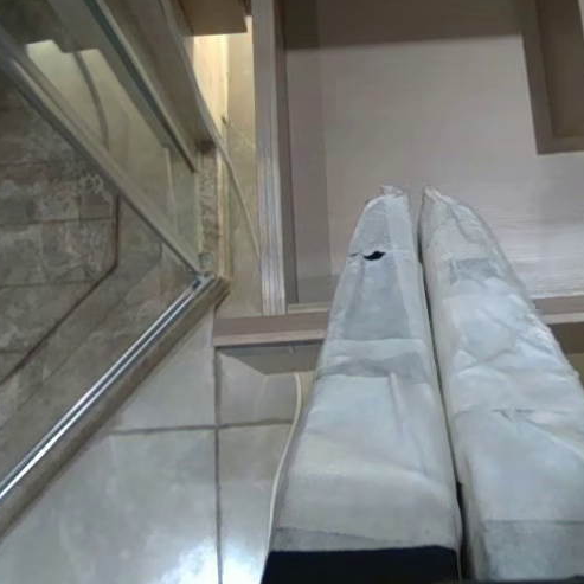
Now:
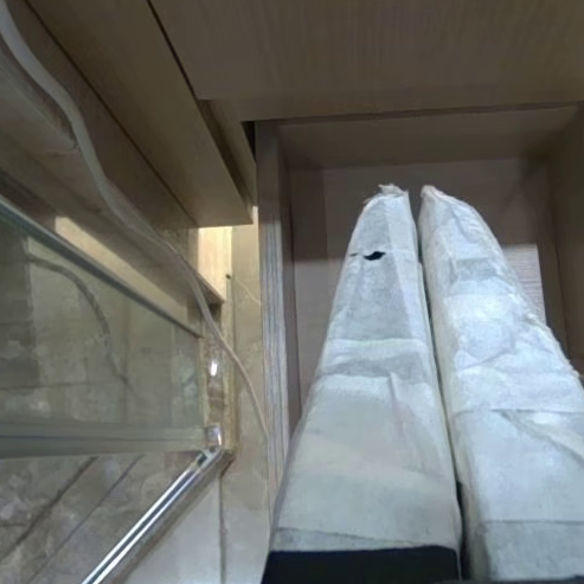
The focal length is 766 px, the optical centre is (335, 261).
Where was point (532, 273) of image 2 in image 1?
[517, 63]
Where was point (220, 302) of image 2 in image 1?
[216, 141]
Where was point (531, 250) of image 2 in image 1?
[516, 40]
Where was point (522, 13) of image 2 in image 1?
out of view
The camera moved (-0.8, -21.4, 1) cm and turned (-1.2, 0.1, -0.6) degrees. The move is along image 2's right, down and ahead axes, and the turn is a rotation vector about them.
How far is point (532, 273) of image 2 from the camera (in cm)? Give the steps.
In image 1: (517, 63)
Lens distortion: small
Without the rotation = (517, 63) rotated by (1.2, -0.1, 0.6) degrees = (519, 48)
Disparity in y = 48 - 273 = -225 px
Pixels from centre = 48 - 261 = -213 px
Depth = (focal length * move down - pixels from centre * move ahead) / disparity = (766 * (-21.4) - (-213) * 1) / (-225) = (-16392.4 - (-213)) / (-225) = -16179.4 / (-225) = 71.9 cm
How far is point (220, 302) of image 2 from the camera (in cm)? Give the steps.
In image 1: (216, 141)
Lens distortion: small
Without the rotation = (216, 141) rotated by (1.2, -0.1, 0.6) degrees = (216, 123)
Disparity in y = 123 - 302 = -179 px
Pixels from centre = 123 - 261 = -138 px
Depth = (focal length * move down - pixels from centre * move ahead) / disparity = (766 * (-21.4) - (-138) * 1) / (-179) = (-16392.4 - (-138)) / (-179) = -16254.4 / (-179) = 90.8 cm
